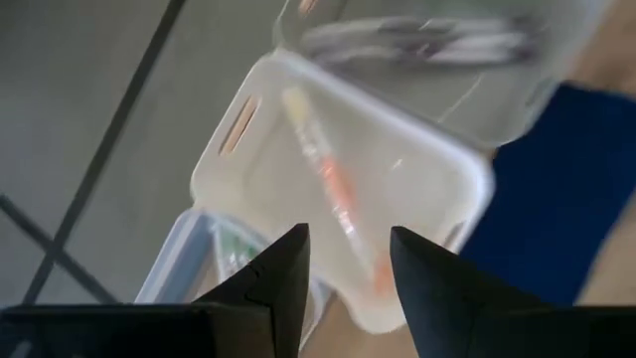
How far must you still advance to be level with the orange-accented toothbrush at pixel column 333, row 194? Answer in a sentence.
The approach-axis offset between the TCP and the orange-accented toothbrush at pixel column 333, row 194 is 0.151 m.

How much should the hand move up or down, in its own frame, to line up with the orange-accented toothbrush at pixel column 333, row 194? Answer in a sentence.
In the end effector's frame, the vertical correction needed to align with the orange-accented toothbrush at pixel column 333, row 194 is 0.045 m down.

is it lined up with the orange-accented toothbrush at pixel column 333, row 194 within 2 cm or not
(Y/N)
N

